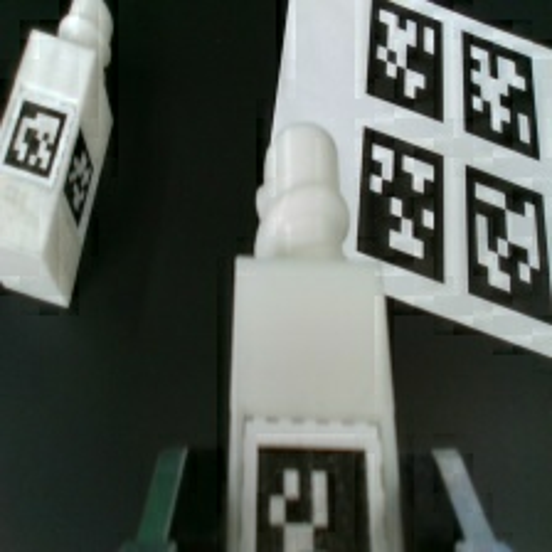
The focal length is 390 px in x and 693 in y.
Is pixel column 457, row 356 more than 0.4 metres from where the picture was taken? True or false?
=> false
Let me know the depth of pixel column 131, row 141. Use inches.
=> approx. 8.3 inches
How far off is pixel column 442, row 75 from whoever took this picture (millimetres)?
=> approx. 247 millimetres
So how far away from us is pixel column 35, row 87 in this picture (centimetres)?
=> approx. 17.6 centimetres
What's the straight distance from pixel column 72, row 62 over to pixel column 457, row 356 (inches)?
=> approx. 8.0 inches
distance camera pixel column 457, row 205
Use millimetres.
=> approx. 224 millimetres
